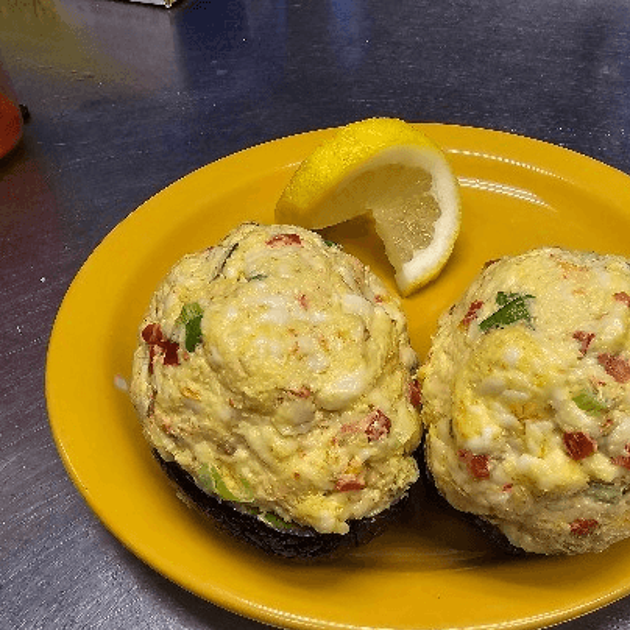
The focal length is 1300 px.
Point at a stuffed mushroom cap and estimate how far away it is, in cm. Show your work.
Location: (281, 379)
Edge pixels: (187, 254), (378, 513)
Apparent span = sqrt((378 - 187)**2 + (513 - 254)**2) = 322 px
Real span ~ 9.6 cm
Distance = focal length * real span / apparent span = 1300 * 9.6 / 322 = 38.8 cm
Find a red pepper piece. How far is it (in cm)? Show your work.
Location: (159, 343)
Edge pixels: (147, 325), (170, 364)
Apparent span = sqrt((170 - 147)**2 + (364 - 325)**2) = 45 px
Real span ~ 1.4 cm
Distance = focal length * real span / apparent span = 1300 * 1.4 / 45 = 40.4 cm
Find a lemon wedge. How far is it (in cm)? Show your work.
Location: (382, 194)
Edge pixels: (307, 156), (457, 233)
Apparent span = sqrt((457 - 307)**2 + (233 - 156)**2) = 169 px
Real span ~ 6.4 cm
Distance = focal length * real span / apparent span = 1300 * 6.4 / 169 = 49.2 cm
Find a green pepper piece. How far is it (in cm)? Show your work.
Location: (509, 311)
Edge pixels: (479, 328), (534, 297)
Apparent span = sqrt((534 - 479)**2 + (328 - 297)**2) = 63 px
Real span ~ 1.9 cm
Distance = focal length * real span / apparent span = 1300 * 1.9 / 63 = 39.2 cm
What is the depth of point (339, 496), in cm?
38.8
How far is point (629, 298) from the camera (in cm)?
38.4
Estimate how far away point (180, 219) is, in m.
0.498
